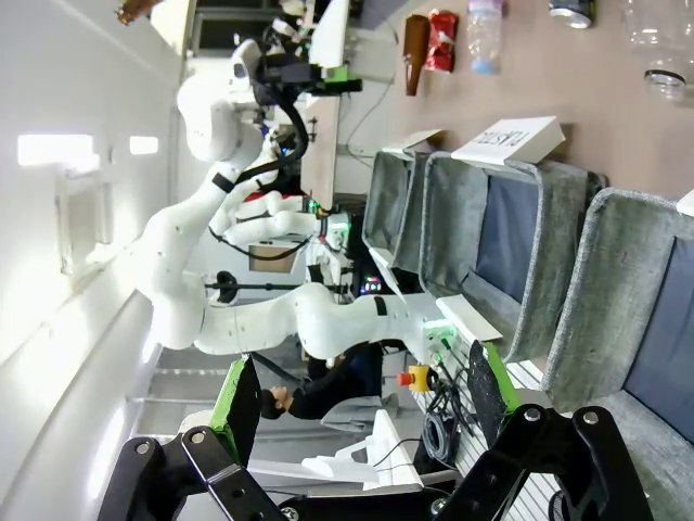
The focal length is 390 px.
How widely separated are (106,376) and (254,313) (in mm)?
3010

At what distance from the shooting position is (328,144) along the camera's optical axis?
6.585ft

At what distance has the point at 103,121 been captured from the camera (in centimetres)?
284.7

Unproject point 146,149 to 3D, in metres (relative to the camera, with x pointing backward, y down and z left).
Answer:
(-4.015, -1.366, 2.290)

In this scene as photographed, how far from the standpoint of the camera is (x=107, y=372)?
9.916 ft

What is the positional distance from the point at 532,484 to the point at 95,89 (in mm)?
3691

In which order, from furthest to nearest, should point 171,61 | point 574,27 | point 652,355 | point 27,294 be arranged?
point 171,61 > point 27,294 > point 574,27 > point 652,355

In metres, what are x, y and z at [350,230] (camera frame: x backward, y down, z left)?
(-2.080, -0.199, -0.021)

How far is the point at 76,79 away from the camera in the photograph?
224.2 centimetres

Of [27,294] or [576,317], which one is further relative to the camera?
[27,294]

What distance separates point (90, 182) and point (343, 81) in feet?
9.974

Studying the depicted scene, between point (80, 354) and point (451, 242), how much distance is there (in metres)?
2.967

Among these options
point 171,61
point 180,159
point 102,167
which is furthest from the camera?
point 180,159

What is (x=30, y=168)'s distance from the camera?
1.850m

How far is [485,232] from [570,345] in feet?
1.016

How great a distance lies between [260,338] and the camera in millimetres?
857

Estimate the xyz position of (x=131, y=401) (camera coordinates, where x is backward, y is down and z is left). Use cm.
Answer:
(-344.0, 133.5, 216.6)

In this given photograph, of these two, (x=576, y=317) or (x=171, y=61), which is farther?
(x=171, y=61)

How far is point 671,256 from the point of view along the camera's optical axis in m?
0.273

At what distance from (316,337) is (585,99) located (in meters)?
0.710

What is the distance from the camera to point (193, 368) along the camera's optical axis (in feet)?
14.237

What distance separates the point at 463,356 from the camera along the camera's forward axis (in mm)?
883

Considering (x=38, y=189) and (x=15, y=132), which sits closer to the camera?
(x=15, y=132)
